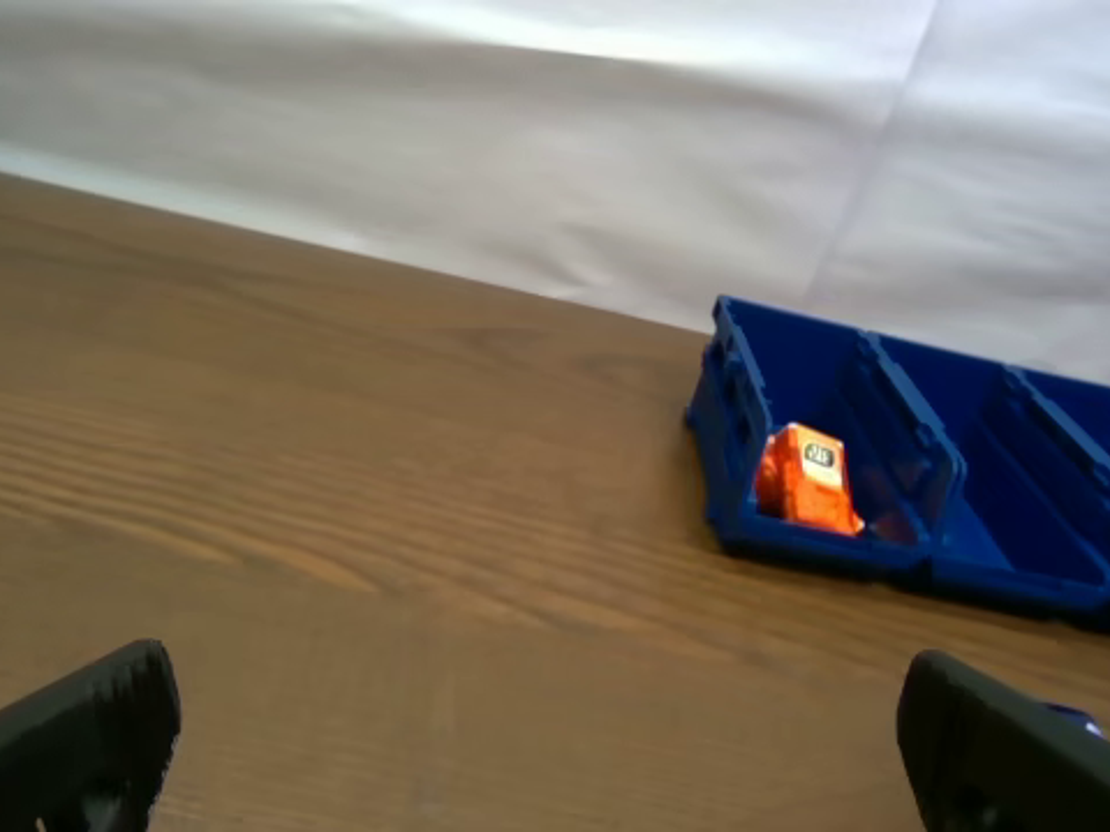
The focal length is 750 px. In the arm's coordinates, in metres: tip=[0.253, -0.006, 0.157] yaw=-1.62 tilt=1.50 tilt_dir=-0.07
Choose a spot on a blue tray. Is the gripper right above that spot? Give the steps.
Blue tray: at (1051, 500)
Spot straight below the gripper: below the image
Gap right in the image ~ 0.307 m
Gap up in the image ~ 0.284 m
Image right, in the arm's axes = (cos(yaw), sin(yaw)) = (cos(-1.62), sin(-1.62)) = (-0.049, -0.999)
Image up, in the arm's axes = (-sin(yaw), cos(yaw)) = (0.999, -0.049)
Move = gap right * image right + gap up * image up = 0.307 * (-0.049, -0.999) + 0.284 * (0.999, -0.049) = (0.269, -0.321) m
Goal = tip + move = (0.253, -0.006) + (0.269, -0.321) = (0.522, -0.327) m
Distance to move = sqrt(0.269**2 + (-0.321)**2) = 0.419 m
Lined up (within 0.02 m)? 0.419 >= 0.02, so no
